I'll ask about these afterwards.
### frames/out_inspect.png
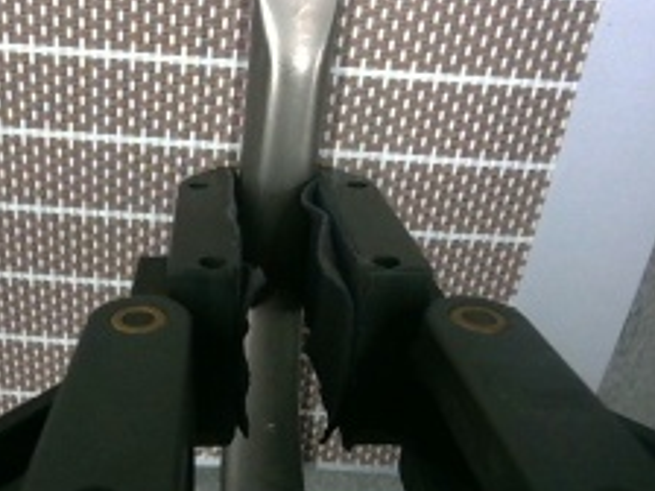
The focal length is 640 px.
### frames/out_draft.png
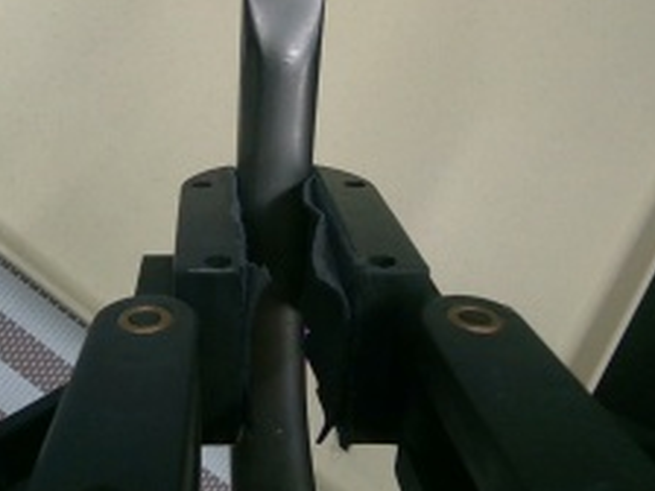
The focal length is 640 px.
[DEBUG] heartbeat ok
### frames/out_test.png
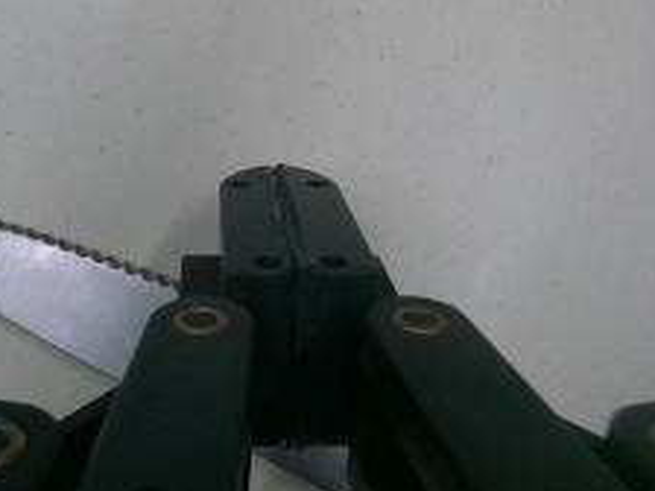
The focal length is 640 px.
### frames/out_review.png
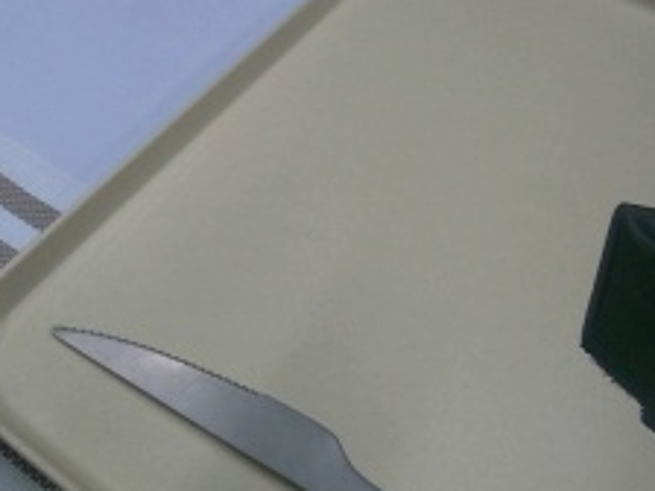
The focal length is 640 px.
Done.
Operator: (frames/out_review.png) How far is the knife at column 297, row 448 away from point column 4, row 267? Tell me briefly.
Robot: Estimated: 11.3 centimeters.
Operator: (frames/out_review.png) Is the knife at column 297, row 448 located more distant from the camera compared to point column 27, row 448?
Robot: yep
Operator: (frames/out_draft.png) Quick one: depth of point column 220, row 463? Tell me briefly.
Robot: Point column 220, row 463 sits about 19.5 centimeters away.
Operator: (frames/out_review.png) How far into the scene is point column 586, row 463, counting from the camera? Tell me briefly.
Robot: Estimated at 21.7 centimeters.
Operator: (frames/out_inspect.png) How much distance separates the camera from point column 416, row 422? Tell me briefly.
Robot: I'd estimate 8.4 centimeters.
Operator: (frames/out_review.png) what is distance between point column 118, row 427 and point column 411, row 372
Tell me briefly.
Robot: Approximately 9.9 centimeters.
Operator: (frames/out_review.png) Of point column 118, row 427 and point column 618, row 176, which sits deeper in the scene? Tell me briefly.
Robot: I'd go with point column 618, row 176.
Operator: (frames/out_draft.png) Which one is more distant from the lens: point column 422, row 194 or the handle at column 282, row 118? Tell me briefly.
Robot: Point column 422, row 194, by depth.
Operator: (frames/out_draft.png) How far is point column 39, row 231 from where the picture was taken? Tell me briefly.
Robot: I'd say 19.0 centimeters.
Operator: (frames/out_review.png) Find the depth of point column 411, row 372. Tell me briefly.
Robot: 22.3 centimeters from the camera.
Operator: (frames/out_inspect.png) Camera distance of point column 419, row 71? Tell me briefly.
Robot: It's about 9.9 centimeters away.
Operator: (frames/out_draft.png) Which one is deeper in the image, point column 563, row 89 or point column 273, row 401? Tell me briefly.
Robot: It's point column 563, row 89.
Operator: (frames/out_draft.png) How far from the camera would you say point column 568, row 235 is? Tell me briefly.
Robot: 26.1 centimeters or so.
